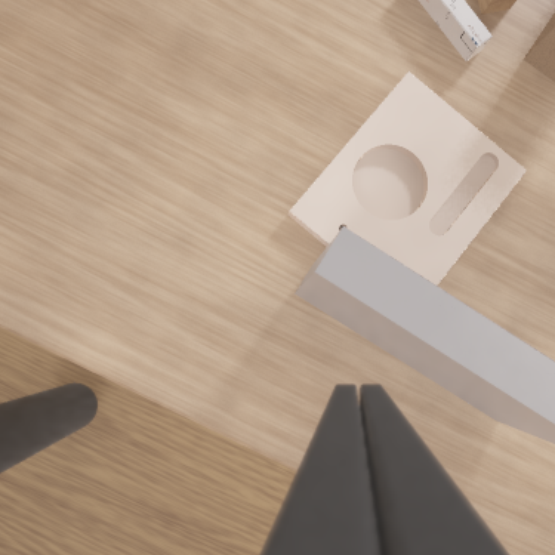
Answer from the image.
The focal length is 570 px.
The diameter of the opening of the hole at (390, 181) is 5.1 centimetres.
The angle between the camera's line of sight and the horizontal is 85°.
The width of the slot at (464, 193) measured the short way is 1.4 centimetres.
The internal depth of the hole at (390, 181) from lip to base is 1.0 centimetres.
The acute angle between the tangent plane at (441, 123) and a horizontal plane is 0°.
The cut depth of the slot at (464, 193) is 0.6 centimetres.
